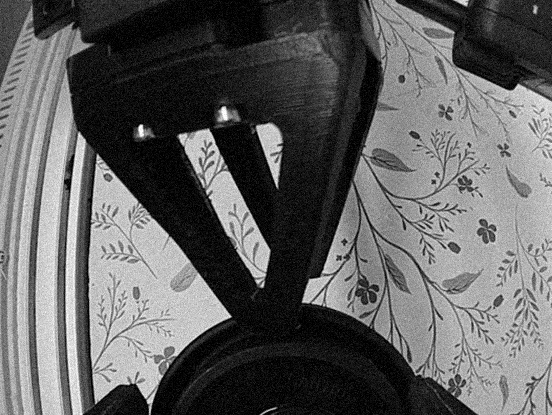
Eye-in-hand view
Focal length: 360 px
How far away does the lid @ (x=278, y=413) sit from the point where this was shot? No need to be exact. Around 9 centimeters.
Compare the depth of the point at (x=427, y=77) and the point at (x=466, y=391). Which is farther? The point at (x=427, y=77), I'd say.
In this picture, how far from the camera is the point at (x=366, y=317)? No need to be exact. It's 21 centimeters away.
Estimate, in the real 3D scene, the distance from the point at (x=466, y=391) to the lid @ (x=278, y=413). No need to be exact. Just about 17 centimeters.
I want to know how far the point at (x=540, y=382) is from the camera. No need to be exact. Close to 18 centimeters.
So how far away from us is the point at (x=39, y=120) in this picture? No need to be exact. 26 centimeters or so.
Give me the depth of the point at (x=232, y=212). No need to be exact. 23 centimeters, roughly.
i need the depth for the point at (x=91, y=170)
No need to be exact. About 25 centimeters from the camera.
